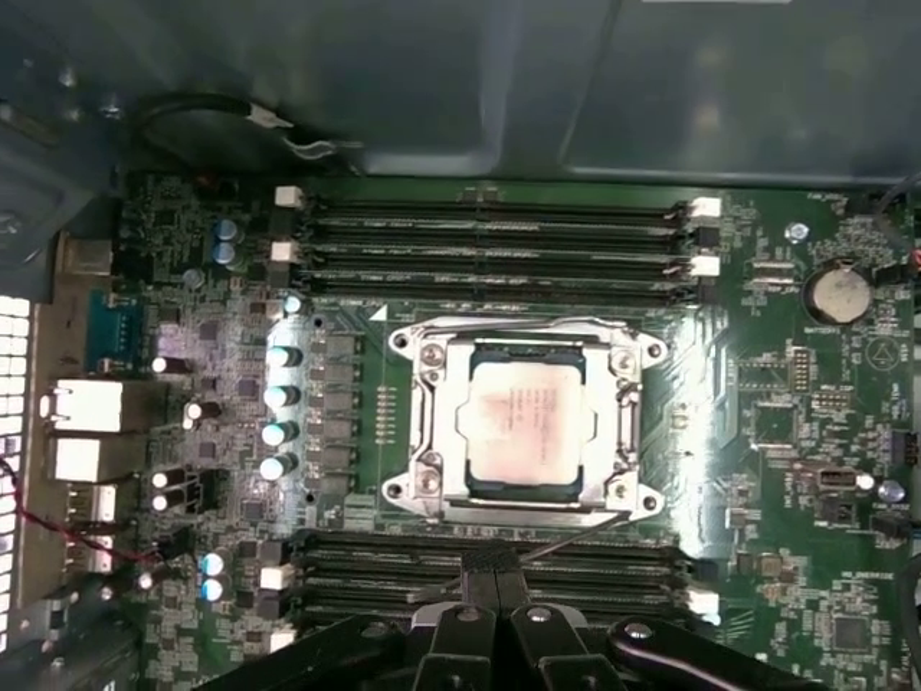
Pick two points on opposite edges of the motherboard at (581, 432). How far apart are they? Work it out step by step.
Real size ~ 28.1 cm
Endpoints: (151, 432), (911, 432)
Size in pixels = 911 - 151 = 760 px
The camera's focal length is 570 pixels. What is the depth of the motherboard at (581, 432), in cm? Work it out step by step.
Depth = focal length * real size / size in pixels = 570 * 28.1 / 760 = 21.1 cm
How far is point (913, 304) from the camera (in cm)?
21.0
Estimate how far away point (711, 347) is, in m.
0.211
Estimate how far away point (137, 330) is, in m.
0.217
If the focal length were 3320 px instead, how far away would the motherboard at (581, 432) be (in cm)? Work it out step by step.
Depth = focal length * real size / size in pixels = 3320 * 28.1 / 760 = 122.8 cm
